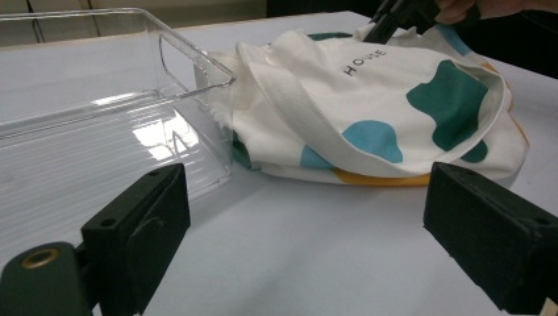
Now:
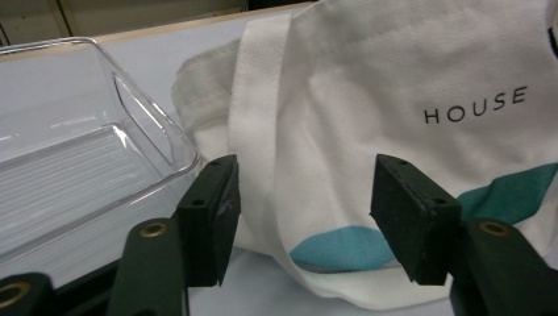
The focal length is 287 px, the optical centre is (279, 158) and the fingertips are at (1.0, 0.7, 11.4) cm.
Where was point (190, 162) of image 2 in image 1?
[227, 80]
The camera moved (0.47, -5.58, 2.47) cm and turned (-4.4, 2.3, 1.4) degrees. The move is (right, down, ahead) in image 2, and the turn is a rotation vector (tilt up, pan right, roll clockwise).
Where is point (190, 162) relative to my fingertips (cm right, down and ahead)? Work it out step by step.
In image 1: (227, 80)
Lens distortion: small
With the camera's turn undone = (227, 80) rotated by (4.4, -2.3, -1.4) degrees = (211, 57)
Parallax in y = 57 - 162 = -105 px
Pixels from centre = 57 - 158 = -101 px
Depth = (focal length × move down - pixels from centre × move ahead) / parallax = (287 × (-5.58) - (-101) × 2.47) / (-105) = (-1601.46 - (-249.47)) / (-105) = -1351.99 / (-105) = 12.9 cm
Right of the camera = (x - centre x) × depth / focal length = (190 - 279) × 12.9 / 287 = -4.0 cm
Down from the camera = (y - centre y) × depth / focal length = (162 - 158) × 12.9 / 287 = 0.2 cm
Offset = (right, down, depth) - fingertips = (-4.0, 0.2, 12.9) - (1.0, 0.7, 11.4) = (-5.0, -0.5, 1.5) cm
Between the fingers? no
